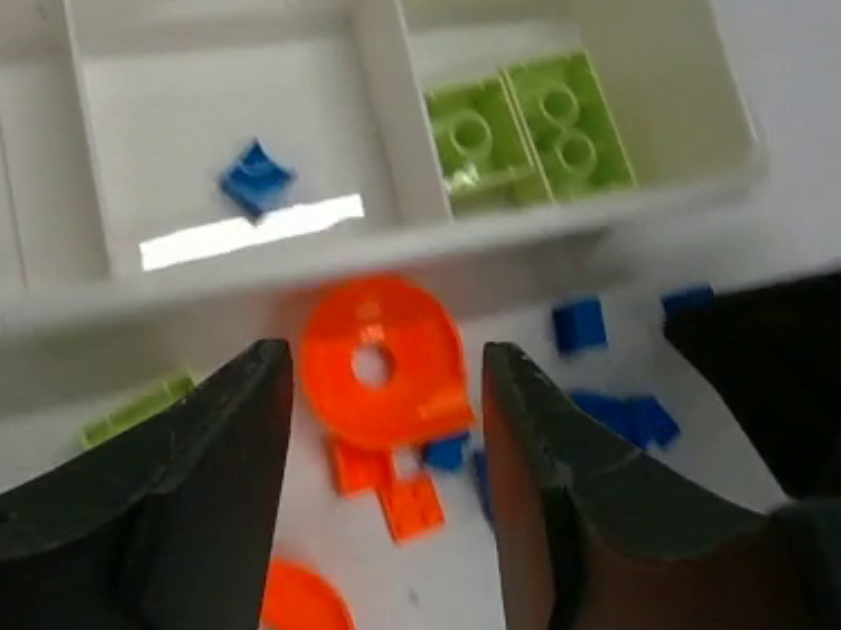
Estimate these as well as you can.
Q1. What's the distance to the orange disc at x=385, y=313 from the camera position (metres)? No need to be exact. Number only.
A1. 0.25

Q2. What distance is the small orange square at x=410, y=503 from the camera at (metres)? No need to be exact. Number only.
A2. 0.25

